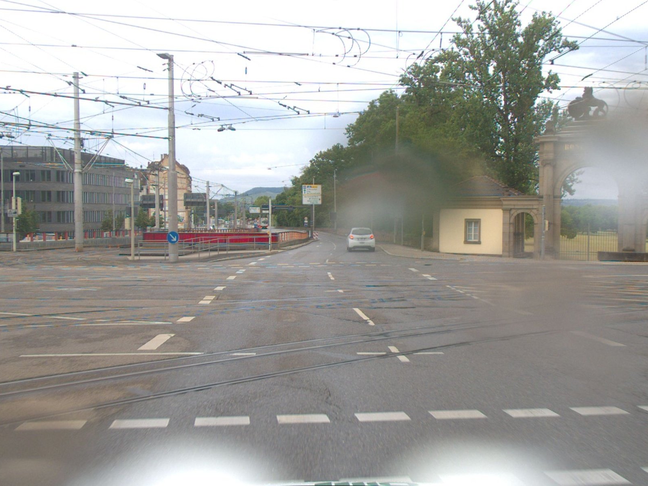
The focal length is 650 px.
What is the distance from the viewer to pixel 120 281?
20.0 m

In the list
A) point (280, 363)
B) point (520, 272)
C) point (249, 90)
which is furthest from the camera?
point (520, 272)

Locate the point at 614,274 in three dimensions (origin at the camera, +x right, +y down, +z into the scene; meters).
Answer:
(10.70, 1.11, 23.96)

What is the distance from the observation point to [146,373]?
739cm

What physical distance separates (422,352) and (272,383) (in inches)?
104

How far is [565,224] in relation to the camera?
43471 mm

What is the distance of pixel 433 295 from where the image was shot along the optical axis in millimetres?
16608

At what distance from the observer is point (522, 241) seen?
51.8 metres

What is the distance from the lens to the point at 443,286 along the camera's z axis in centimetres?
1888

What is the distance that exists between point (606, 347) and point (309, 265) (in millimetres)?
18752

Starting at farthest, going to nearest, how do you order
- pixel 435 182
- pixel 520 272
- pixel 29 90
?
pixel 435 182 > pixel 29 90 > pixel 520 272

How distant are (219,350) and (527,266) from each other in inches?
793

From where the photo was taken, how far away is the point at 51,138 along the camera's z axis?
45.6 metres

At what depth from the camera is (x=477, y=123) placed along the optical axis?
2452 inches

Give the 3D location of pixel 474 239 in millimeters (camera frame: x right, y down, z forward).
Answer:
(11273, -274, 48889)

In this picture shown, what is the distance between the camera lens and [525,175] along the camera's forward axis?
2500 inches

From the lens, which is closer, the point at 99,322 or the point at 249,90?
the point at 99,322

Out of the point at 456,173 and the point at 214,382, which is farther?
the point at 456,173

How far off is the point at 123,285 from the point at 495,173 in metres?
47.5

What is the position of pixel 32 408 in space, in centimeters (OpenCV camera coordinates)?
(-261, 141, 590)

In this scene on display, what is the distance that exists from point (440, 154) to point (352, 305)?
138 feet

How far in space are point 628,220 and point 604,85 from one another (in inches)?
896

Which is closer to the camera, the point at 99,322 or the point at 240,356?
the point at 240,356
